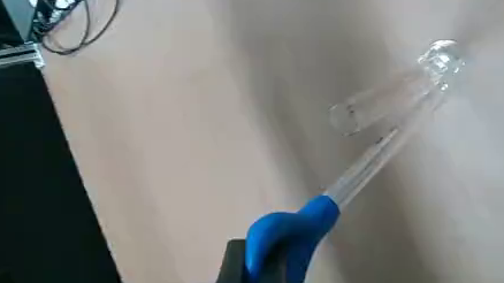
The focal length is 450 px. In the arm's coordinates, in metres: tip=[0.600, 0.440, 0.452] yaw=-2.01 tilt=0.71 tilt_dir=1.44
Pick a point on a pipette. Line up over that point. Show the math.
Pipette: pixel (294, 232)
Where the gripper would land: (339, 201)
Error right in the image ≈ 0.008 m (measured in the arm's xy plane; from this camera angle, the point appears left of the landing spot)
Error up in the image ≈ 0.009 m (measured in the arm's xy plane; from this camera angle, the point appears below the landing spot)
Image right, in the arm's axes = (cos(yaw), sin(yaw)) = (cos(-2.01), sin(-2.01)) = (-0.425, -0.905)
Image up, in the arm's axes = (-sin(yaw), cos(yaw)) = (0.905, -0.425)
Move = error right × image right + error up × image up = 0.008 × (-0.425, -0.905) + 0.009 × (0.905, -0.425) = (0.005, -0.011) m
Target = tip + move = (0.600, 0.440) + (0.005, -0.011) = (0.605, 0.429) m
Distance to move = √(0.005² + (-0.011)²) = 0.012 m
Lined up before the move (within 0.02 m)? 0.012 < 0.02, so yes
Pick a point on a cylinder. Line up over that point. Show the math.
Cylinder: pixel (396, 92)
Where the gripper would land: (339, 201)
Error right in the image ≈ -0.097 m (measured in the arm's xy plane; from this camera angle, the point appears right of the landing spot)
Error up in the image ≈ -0.029 m (measured in the arm's xy plane; from this camera angle, the point appears above the landing spot)
Image right, in the arm's axes = (cos(yaw), sin(yaw)) = (cos(-2.01), sin(-2.01)) = (-0.425, -0.905)
Image up, in the arm's axes = (-sin(yaw), cos(yaw)) = (0.905, -0.425)
Move = error right × image right + error up × image up = -0.097 × (-0.425, -0.905) + (-0.029) × (0.905, -0.425) = (0.015, 0.100) m
Target = tip + move = (0.600, 0.440) + (0.015, 0.100) = (0.615, 0.540) m
Distance to move = √(0.015² + 0.100²) = 0.101 m
Lined up before the move (within 0.02 m)? 0.101 ≥ 0.02, so no
